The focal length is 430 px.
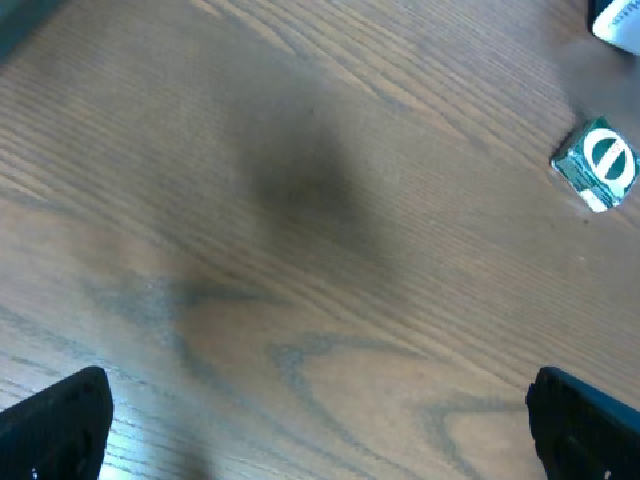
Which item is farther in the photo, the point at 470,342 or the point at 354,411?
the point at 470,342

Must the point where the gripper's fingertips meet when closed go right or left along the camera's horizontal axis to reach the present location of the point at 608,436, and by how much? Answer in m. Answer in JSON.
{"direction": "right", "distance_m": 0.048}

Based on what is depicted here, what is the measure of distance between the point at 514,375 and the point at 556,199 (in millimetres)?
157

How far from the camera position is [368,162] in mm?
328

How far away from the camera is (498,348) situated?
0.323 m

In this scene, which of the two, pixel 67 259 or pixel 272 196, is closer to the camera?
pixel 67 259

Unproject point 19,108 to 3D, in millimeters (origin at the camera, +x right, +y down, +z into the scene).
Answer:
(-186, -81, 264)

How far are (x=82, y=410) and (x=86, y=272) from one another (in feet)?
0.626

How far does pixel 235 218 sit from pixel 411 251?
130 mm

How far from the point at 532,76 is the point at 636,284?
20.8cm

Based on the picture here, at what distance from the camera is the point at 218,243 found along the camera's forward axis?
0.281 m

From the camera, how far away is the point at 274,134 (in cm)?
31.1

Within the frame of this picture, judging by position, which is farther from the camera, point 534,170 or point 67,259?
point 534,170

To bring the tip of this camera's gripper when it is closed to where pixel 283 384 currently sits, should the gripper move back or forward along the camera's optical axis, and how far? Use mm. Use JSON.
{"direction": "forward", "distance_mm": 177}

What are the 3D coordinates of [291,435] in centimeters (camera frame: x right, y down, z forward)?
(-1.8, 12.1, 26.7)

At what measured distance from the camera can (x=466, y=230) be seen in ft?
1.113

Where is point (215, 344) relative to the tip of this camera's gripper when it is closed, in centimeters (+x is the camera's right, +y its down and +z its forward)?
(-6.3, 3.1, 17.1)

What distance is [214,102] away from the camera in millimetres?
303

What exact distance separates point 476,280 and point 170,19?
297 millimetres

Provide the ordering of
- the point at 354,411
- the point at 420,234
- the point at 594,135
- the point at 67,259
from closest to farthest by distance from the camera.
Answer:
the point at 67,259, the point at 354,411, the point at 420,234, the point at 594,135

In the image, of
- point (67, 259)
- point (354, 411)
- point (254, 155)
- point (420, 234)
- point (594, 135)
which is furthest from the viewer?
point (594, 135)

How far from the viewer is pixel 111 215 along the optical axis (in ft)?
0.872

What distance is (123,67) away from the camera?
0.290 m

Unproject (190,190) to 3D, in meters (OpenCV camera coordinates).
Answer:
(-0.085, -0.033, 0.283)

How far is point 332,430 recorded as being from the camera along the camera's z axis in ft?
0.902

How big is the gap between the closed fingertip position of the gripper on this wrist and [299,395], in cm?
19.0

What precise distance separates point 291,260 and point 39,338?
0.503 ft
